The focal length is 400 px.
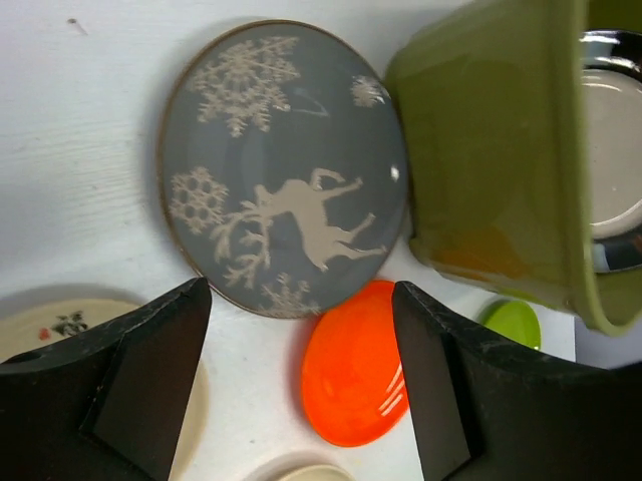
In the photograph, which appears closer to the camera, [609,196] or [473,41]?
[473,41]

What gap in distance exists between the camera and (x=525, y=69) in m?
0.24

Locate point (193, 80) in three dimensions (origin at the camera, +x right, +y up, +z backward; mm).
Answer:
(-75, 103, -246)

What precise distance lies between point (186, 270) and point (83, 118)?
0.361 feet

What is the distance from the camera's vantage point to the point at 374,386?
1.220ft

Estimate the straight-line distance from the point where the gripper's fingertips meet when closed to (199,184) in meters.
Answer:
0.14

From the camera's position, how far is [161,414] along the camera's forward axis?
10.4 centimetres

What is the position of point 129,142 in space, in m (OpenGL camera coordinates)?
(-0.113, 0.063, -0.242)

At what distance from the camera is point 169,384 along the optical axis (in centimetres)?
11.0

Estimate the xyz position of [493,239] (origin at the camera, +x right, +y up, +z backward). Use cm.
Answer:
(13.5, 0.3, -29.4)

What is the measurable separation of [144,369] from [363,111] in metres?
0.30

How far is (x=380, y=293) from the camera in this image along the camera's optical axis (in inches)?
13.96

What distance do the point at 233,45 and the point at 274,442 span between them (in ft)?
0.98

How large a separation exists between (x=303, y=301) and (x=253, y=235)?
0.07 m

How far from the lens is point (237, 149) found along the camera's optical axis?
279mm

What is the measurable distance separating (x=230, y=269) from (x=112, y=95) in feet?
0.43

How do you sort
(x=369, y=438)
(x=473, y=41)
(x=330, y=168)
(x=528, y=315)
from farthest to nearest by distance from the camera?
(x=528, y=315), (x=369, y=438), (x=330, y=168), (x=473, y=41)

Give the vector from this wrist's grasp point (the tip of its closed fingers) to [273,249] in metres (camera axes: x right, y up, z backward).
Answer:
(-0.025, 0.013, -0.154)

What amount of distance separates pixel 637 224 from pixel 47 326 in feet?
1.65

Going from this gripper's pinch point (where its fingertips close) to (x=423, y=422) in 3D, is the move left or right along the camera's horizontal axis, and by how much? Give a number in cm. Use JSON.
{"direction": "right", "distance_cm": 3.5}

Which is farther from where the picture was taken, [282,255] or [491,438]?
[282,255]

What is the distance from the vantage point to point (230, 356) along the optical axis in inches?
11.48

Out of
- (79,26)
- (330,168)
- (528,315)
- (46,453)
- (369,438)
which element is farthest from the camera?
(528,315)

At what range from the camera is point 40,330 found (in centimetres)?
22.1

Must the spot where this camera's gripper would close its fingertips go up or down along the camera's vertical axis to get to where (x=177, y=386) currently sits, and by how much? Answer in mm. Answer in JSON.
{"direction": "down", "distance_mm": 25}

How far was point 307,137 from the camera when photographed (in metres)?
0.31

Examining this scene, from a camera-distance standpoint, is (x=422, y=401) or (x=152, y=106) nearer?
(x=422, y=401)
